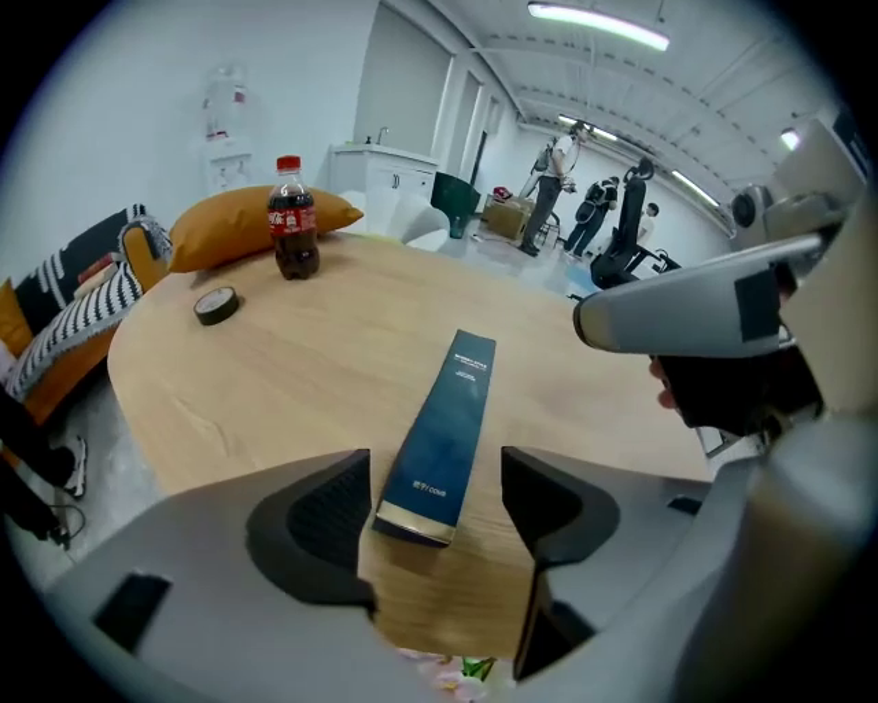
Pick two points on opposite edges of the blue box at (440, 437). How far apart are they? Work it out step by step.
Physical size ≈ 4.3 cm
Edge pixels: (411, 428), (477, 448)
Apparent size = √((477 - 411)² + (448 - 428)²) = 69 px
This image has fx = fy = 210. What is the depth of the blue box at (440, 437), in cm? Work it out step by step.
Distance = focal length · physical size / apparent size = 210 · 4.3 / 69 = 13.1 cm
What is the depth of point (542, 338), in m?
0.258
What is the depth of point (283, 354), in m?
0.160
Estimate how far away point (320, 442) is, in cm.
12.0
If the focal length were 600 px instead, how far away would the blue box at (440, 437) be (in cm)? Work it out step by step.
Distance = focal length · physical size / apparent size = 600 · 4.3 / 69 = 37.4 cm
